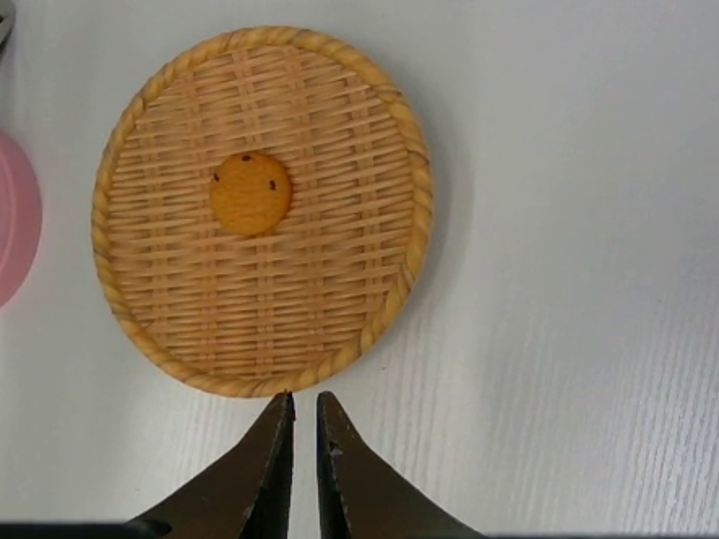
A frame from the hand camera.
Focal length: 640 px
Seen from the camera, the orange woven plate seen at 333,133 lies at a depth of 30.3 centimeters.
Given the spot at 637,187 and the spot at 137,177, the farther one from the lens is the spot at 137,177.
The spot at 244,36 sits 31.2 centimeters from the camera.
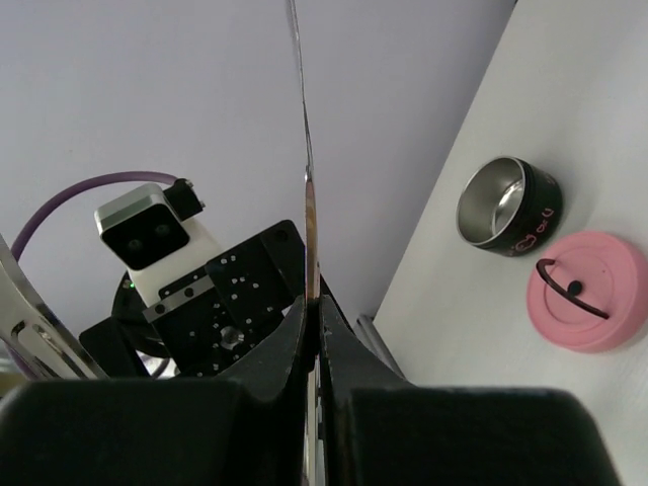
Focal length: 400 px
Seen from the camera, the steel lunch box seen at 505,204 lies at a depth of 54.4 centimeters.
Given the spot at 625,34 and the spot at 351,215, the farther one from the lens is the spot at 351,215.
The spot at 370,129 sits 78.2 centimeters from the camera.
